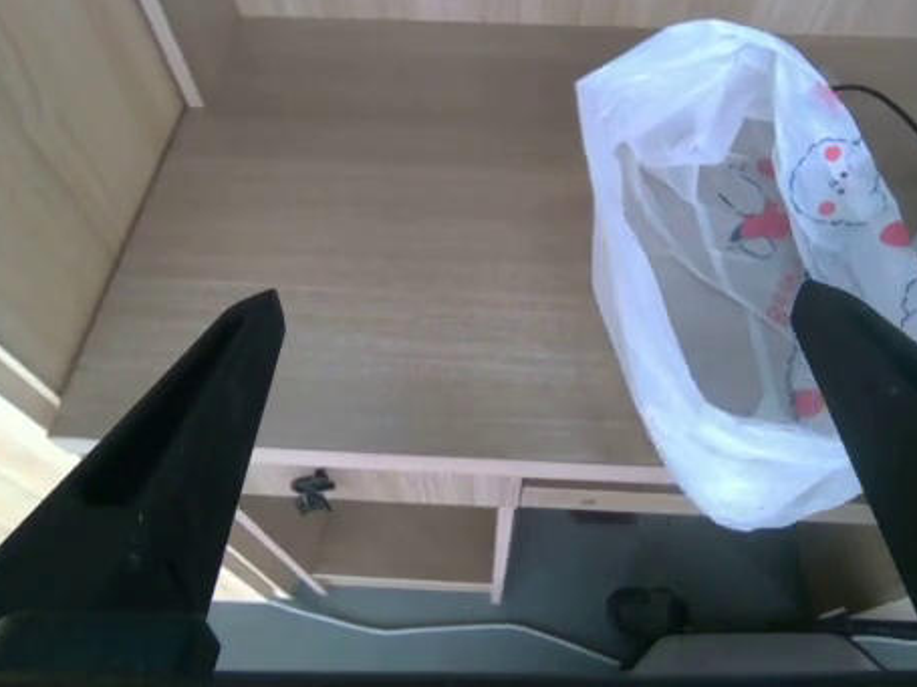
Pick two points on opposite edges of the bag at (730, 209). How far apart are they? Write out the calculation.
Physical size ≈ 33.6 cm
Opposite edges: (663, 29), (841, 504)
Size in pixels = √((841 - 663)² + (504 - 29)²) = 507 px
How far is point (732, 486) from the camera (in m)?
0.374
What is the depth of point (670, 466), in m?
0.407
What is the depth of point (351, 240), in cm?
53.1
